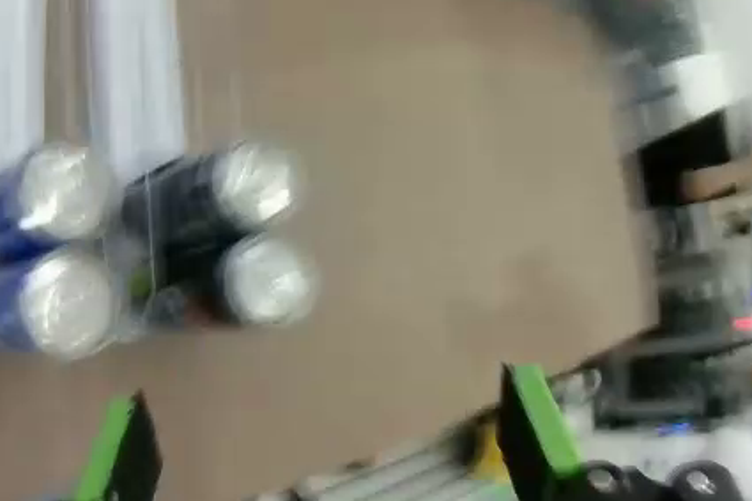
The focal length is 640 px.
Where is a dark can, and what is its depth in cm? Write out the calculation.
Location: (46, 204)
Opposite edges: (26, 156), (58, 247)
Span in pixels = sqrt((58 - 26)^2 + (247 - 156)^2) = 96 px
Real span ≈ 4.6 cm
Distance from the camera = focal length * real span / span in pixels = 640 * 4.6 / 96 = 30.7 cm
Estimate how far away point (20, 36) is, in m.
0.425
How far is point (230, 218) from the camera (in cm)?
35.3
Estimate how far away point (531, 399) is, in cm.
11.8
